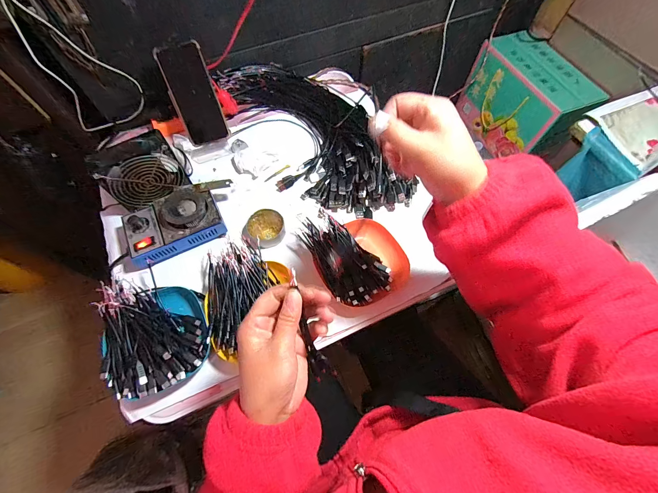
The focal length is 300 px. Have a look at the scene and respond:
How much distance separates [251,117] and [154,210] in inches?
11.79

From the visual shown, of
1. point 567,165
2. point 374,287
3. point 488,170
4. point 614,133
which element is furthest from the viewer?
point 567,165

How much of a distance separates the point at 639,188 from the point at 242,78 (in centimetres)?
77.2

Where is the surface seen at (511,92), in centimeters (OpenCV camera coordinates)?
(51.3, -43.2, 82.7)

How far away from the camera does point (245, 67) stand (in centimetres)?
64.3

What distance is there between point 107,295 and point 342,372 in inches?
15.21

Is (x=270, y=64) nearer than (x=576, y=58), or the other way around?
(x=270, y=64)

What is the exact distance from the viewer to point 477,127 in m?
0.983

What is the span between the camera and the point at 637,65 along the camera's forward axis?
679mm

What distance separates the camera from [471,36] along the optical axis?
2.710 feet

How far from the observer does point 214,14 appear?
57.0 cm

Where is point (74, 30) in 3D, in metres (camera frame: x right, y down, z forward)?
(-0.410, -0.349, 0.476)

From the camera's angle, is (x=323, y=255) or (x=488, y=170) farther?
(x=323, y=255)

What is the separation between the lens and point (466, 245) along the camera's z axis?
0.267 m

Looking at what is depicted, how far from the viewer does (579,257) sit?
10.97 inches

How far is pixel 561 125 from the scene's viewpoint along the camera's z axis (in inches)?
29.61

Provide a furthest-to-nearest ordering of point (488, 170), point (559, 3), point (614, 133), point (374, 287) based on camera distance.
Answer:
point (559, 3), point (614, 133), point (374, 287), point (488, 170)

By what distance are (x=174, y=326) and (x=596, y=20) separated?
3.780 feet

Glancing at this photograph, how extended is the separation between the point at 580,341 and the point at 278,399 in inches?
10.70

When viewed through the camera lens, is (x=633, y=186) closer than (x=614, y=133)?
Yes

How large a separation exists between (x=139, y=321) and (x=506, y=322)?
486 mm

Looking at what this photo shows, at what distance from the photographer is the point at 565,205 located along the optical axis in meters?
0.262

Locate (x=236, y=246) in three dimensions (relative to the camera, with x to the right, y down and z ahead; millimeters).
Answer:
(-146, 0, 467)
